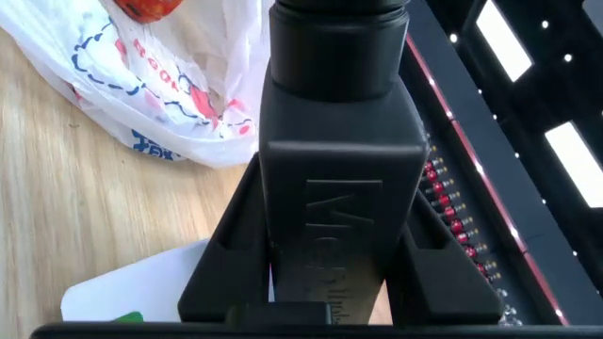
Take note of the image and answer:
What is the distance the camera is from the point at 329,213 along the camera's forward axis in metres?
0.070

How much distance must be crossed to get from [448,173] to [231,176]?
5.934 feet

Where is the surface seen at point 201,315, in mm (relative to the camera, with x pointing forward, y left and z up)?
(65, 20, -30)

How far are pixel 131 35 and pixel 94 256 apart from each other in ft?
0.646

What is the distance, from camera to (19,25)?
0.424 feet

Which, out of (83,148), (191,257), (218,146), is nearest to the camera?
(191,257)

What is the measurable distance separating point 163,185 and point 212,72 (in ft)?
0.675

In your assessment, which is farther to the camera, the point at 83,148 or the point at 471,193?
the point at 471,193

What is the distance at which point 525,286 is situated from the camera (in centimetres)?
169.9

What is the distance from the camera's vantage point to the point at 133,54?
248 millimetres

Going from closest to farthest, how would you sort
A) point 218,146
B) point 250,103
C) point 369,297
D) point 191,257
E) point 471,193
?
point 369,297 → point 191,257 → point 218,146 → point 250,103 → point 471,193

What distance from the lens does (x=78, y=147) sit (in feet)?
0.520

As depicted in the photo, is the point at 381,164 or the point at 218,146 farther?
the point at 218,146

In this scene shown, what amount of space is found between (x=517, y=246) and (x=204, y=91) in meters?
1.916

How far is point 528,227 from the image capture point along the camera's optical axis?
6.034 feet

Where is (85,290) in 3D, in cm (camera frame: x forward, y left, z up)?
(11.6, 8.0, -4.4)

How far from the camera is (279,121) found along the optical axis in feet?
0.207

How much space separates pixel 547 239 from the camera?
5.984 feet

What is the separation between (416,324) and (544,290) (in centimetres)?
208.4

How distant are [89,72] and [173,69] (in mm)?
159

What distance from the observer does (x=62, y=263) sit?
12.7 cm

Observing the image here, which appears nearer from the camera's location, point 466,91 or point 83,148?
point 83,148

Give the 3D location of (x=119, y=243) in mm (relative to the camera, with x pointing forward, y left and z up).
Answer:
(156, 90, -36)
